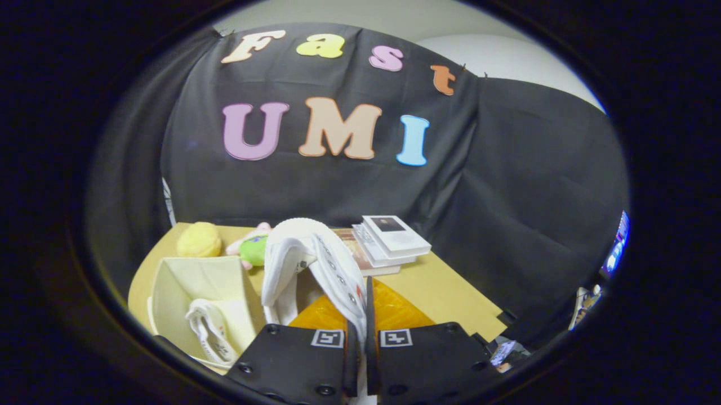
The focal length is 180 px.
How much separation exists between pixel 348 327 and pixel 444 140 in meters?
1.125

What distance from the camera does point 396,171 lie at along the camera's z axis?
97.6 centimetres

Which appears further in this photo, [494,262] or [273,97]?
[494,262]

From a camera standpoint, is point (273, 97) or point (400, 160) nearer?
point (273, 97)

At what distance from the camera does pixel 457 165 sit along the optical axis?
101.5 centimetres

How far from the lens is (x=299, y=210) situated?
0.905m

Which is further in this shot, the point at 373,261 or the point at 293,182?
the point at 293,182

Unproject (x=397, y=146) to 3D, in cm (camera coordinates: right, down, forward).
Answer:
(17.2, -38.4, 91.8)

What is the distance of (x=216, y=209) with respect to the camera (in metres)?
0.738

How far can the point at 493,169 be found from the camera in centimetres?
86.7

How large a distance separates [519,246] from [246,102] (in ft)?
5.192

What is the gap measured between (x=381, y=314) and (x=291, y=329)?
0.162 ft

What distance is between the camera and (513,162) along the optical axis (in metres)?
0.735

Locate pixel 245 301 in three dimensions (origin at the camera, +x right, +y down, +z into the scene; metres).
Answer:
(-0.194, 0.172, 0.216)

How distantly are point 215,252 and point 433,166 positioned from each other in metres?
1.121

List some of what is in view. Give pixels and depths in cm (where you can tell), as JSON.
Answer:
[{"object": "white shoe", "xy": [315, 264]}, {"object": "orange mat", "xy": [394, 312], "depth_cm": 8.9}, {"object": "storage box", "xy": [191, 281]}, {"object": "yellow plush toy", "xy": [199, 239]}]

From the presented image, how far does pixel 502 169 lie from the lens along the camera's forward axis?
812 mm

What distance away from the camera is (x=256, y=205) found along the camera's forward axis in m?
0.815
